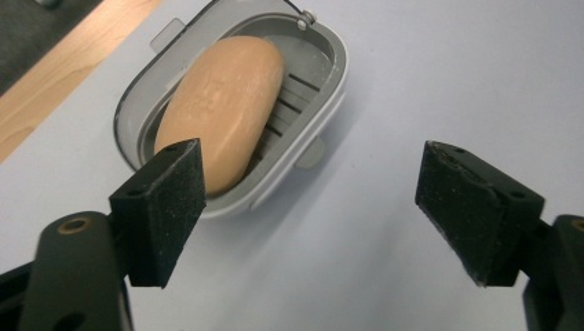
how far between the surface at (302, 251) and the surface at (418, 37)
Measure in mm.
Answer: 174
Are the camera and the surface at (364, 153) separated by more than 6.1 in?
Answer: Yep.
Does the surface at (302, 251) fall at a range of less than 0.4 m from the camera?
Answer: Yep.
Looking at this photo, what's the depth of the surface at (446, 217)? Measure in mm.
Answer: 92
